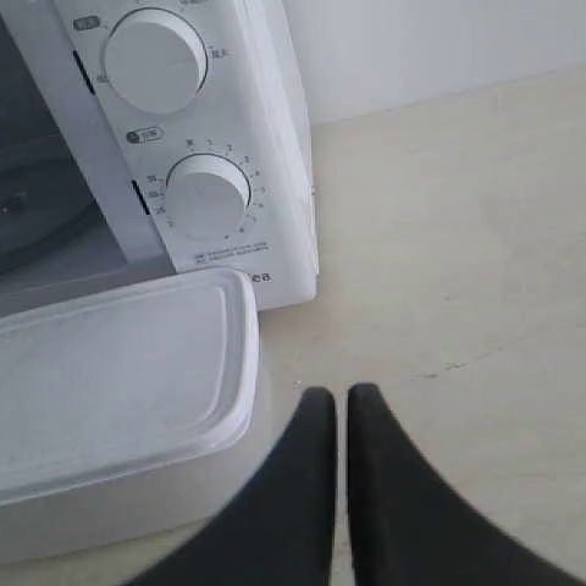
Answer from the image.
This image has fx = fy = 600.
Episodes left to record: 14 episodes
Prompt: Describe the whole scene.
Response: A white microwave with two round dials stands on a pale wood-look surface against a white wall. A white lidded plastic box sits in front of it. Two dark gripper fingers reach in from the bottom of the view.

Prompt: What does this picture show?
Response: It shows a gripper's view of a white microwave and a lidded plastic box on a light-coloured surface.

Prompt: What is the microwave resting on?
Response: a pale wood-look surface

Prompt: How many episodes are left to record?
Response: 14 episodes

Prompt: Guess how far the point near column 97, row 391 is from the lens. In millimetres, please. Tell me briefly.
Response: It's about 309 mm away.

